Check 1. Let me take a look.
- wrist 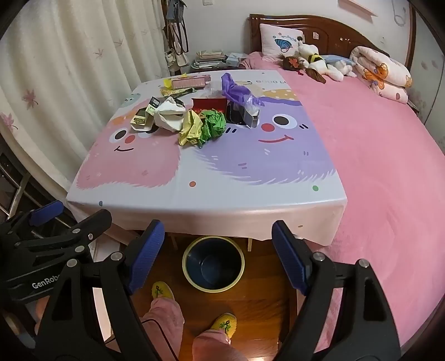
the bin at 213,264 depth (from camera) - 79.3 cm.
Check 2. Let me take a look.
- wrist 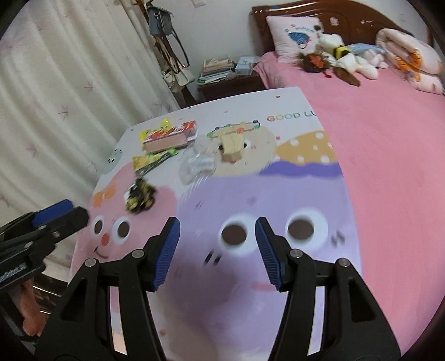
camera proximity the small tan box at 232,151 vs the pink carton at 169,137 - The small tan box.
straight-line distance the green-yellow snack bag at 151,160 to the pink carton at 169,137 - 7.7 cm.
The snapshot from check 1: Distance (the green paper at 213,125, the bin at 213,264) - 71.4 cm.
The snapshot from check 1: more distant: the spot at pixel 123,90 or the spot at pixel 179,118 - The spot at pixel 123,90.
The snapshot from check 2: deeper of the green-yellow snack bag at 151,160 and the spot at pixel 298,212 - The green-yellow snack bag at 151,160.
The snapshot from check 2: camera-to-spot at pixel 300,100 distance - 40.5 cm.
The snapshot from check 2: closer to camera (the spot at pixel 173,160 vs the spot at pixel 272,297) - The spot at pixel 272,297.
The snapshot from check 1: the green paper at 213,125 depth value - 37.7 cm.
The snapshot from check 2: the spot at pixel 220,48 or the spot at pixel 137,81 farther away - The spot at pixel 220,48.
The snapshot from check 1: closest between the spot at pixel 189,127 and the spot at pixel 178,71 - The spot at pixel 189,127.
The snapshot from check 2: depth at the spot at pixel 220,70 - 109.1 cm.
